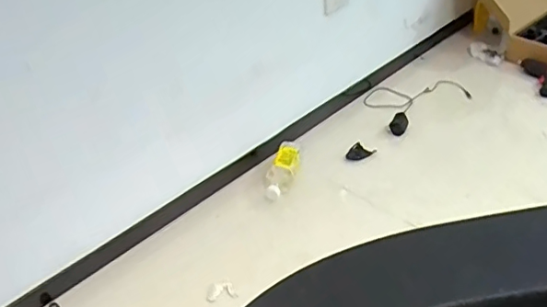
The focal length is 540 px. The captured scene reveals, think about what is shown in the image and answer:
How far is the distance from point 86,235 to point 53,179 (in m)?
0.177

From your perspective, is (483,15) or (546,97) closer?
(546,97)

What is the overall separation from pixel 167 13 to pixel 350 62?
73.0 cm

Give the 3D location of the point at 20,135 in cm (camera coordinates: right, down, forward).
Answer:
(-36.8, -2.6, 79.1)

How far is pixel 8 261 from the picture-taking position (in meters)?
0.943

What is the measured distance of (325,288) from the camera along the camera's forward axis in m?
0.225

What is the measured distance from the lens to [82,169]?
942mm

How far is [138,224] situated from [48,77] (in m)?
0.502

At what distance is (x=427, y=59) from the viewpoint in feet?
5.731

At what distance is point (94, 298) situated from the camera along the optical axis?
1.069 m

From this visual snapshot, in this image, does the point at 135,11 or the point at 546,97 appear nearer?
the point at 135,11

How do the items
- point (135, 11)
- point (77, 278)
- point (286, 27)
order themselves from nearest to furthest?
point (135, 11)
point (77, 278)
point (286, 27)

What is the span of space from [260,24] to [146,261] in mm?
553

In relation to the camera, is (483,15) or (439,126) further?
(483,15)

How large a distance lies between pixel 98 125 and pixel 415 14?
1092 millimetres

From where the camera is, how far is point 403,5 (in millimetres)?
1580

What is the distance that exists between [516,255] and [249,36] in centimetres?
97.2

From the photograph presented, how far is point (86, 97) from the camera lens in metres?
0.815

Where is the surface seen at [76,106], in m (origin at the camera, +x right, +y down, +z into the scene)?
(-0.295, -0.071, 0.817)

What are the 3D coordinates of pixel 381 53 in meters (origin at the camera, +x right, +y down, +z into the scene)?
(0.315, -0.291, 1.585)

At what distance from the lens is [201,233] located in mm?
1187

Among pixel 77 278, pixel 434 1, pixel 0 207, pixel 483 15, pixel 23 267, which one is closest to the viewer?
pixel 0 207

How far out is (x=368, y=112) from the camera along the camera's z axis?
147.4cm
